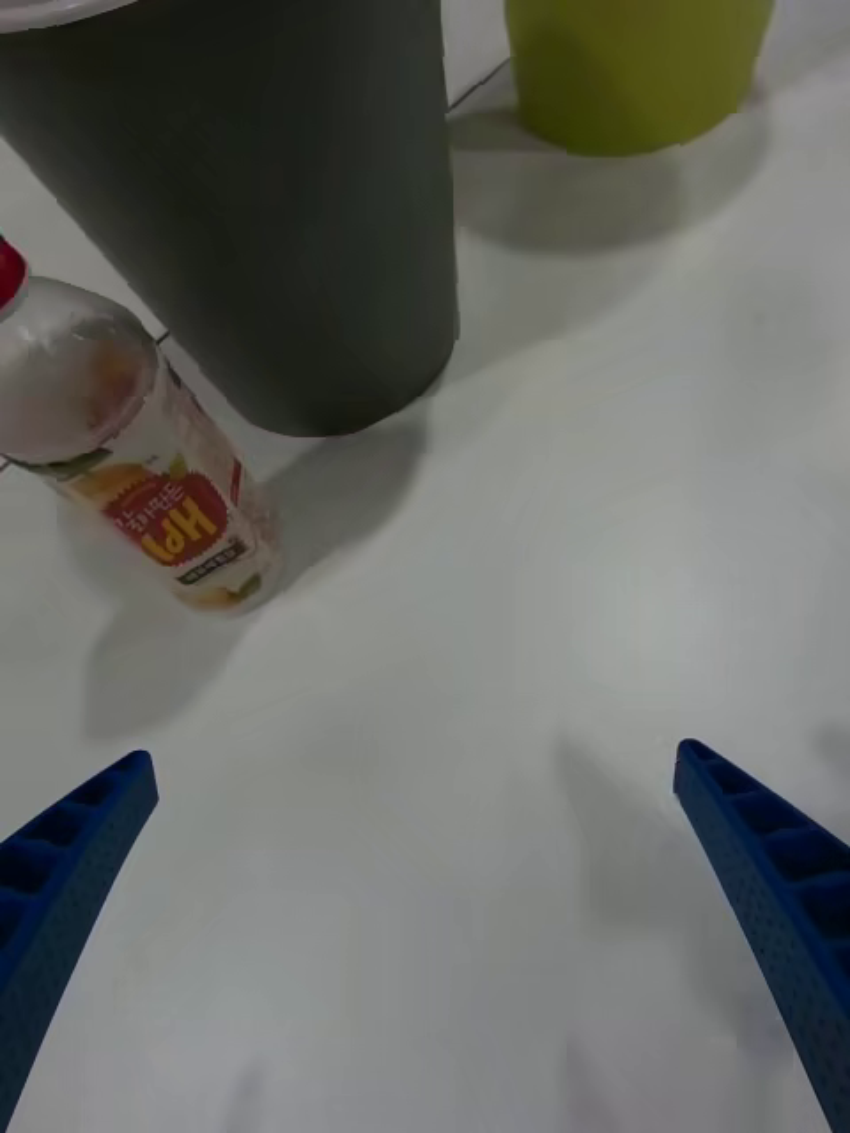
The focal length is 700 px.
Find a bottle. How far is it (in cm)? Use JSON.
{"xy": [84, 395], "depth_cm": 22.9}
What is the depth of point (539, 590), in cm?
33.4
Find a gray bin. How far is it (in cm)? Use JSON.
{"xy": [296, 206], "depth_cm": 26.4}
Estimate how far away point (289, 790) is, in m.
0.315
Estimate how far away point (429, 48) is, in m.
0.260
